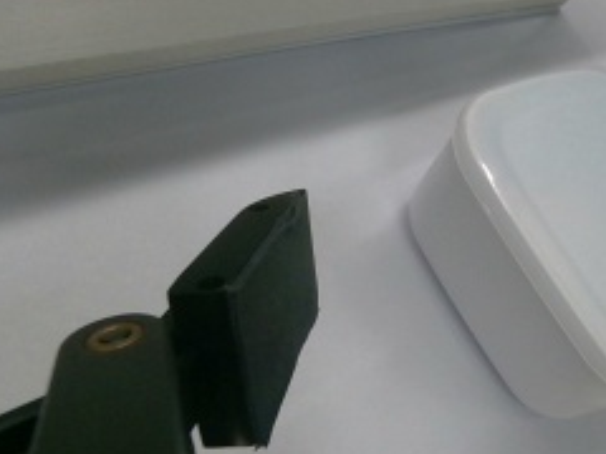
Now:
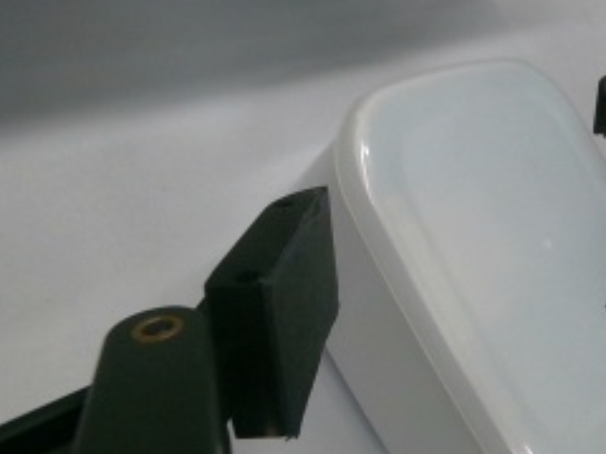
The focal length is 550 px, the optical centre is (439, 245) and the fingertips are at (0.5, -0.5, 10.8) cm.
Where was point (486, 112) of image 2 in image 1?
[570, 108]
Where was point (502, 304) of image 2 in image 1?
[595, 253]
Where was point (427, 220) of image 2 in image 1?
[528, 187]
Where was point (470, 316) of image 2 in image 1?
[569, 259]
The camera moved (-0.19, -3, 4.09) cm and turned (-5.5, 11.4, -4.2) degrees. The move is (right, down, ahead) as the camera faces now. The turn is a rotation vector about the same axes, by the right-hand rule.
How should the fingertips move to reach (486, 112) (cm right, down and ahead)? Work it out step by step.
In image 1: (570, 108)
Lens distortion: small
With the camera's turn undone = (570, 108) rotated by (5.5, -11.4, 4.2) degrees = (472, 61)
Disparity in y = 61 - 112 = -51 px
Pixels from centre = 61 - 245 = -184 px
Depth = (focal length · move down - pixels from centre · move ahead) / disparity = (550 · (-3) - (-184) · 4.09) / (-51) = (-1650 - (-752.56)) / (-51) = -897.44 / (-51) = 17.6 cm
Right of the camera = (x - centre x) · depth / focal length = (486 - 439) · 17.6 / 550 = 1.5 cm
Down from the camera = (y - centre y) · depth / focal length = (112 - 245) · 17.6 / 550 = -4.3 cm
From the fingertips = (right, down, depth) - fingertips = (1.5, -4.3, 17.6) - (0.5, -0.5, 10.8) = (1.0, -3.8, 6.8) cm
Between the fingers? no
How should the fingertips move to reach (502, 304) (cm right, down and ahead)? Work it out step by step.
In image 1: (595, 253)
Lens distortion: small
With the camera's turn undone = (595, 253) rotated by (5.5, -11.4, 4.2) degrees = (483, 208)
Disparity in y = 208 - 304 = -96 px
Pixels from centre = 208 - 245 = -37 px
Depth = (focal length · move down - pixels from centre · move ahead) / disparity = (550 · (-3) - (-37) · 4.09) / (-96) = (-1650 - (-151.33)) / (-96) = -1498.67 / (-96) = 15.6 cm
Right of the camera = (x - centre x) · depth / focal length = (502 - 439) · 15.6 / 550 = 1.8 cm
Down from the camera = (y - centre y) · depth / focal length = (304 - 245) · 15.6 / 550 = 1.7 cm
From the fingertips = (right, down, depth) - fingertips = (1.8, 1.7, 15.6) - (0.5, -0.5, 10.8) = (1.3, 2.2, 4.8) cm
Between the fingers? no
